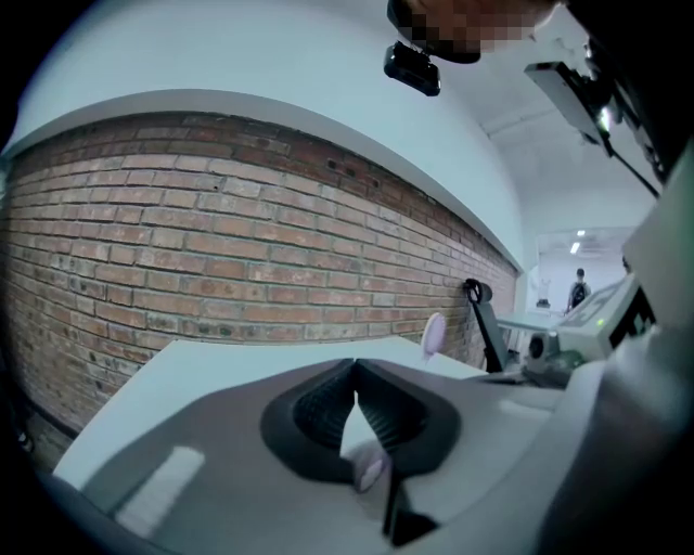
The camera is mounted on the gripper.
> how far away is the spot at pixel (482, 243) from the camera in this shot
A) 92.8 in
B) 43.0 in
B)
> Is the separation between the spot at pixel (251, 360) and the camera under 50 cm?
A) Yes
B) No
A)
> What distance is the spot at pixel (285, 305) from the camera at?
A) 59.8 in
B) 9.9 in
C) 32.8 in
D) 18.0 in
D)
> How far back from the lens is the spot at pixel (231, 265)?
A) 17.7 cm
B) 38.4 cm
B)
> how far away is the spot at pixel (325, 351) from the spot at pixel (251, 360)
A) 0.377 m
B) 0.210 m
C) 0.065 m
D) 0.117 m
B)
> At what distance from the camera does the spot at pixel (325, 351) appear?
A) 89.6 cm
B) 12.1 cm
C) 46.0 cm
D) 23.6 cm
C)
